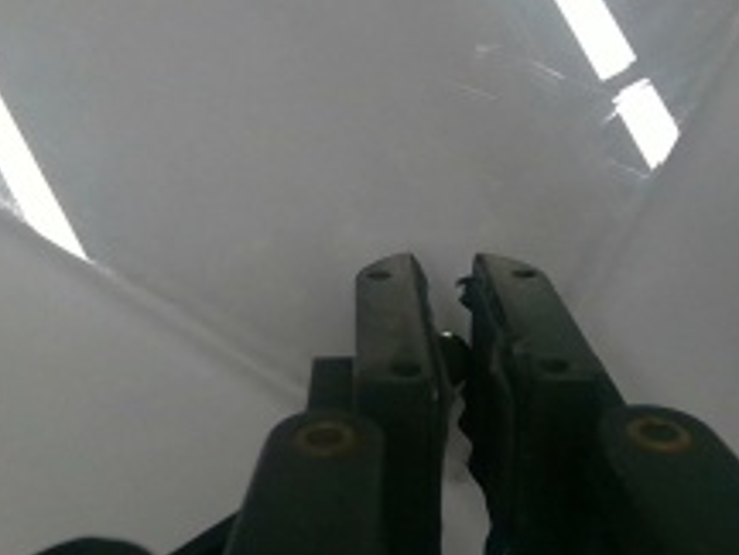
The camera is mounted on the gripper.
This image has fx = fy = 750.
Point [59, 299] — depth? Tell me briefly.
About 12.3 cm from the camera.
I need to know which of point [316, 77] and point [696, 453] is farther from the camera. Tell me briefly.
Point [316, 77].
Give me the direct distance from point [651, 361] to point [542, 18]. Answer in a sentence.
My estimate is 6.0 cm.
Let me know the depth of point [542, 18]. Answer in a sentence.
The depth is 12.3 cm.
